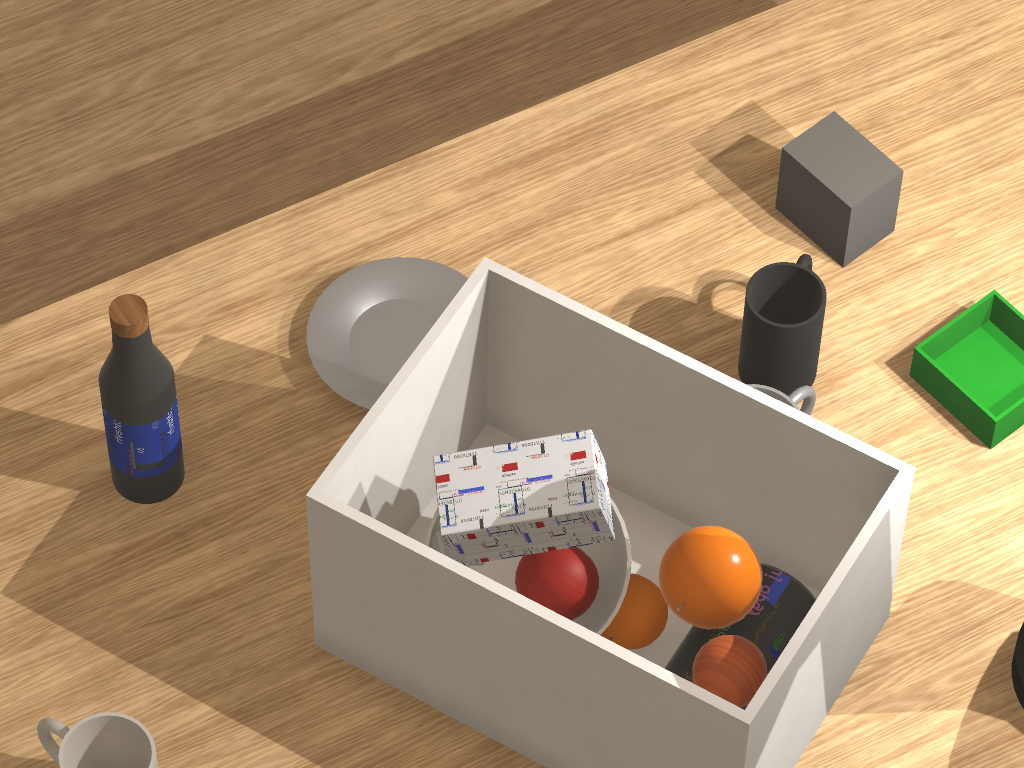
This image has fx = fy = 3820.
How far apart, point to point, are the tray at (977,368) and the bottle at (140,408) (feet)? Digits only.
2.3

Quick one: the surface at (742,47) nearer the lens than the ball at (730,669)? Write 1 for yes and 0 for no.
0

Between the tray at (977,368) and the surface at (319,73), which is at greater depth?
surface at (319,73)

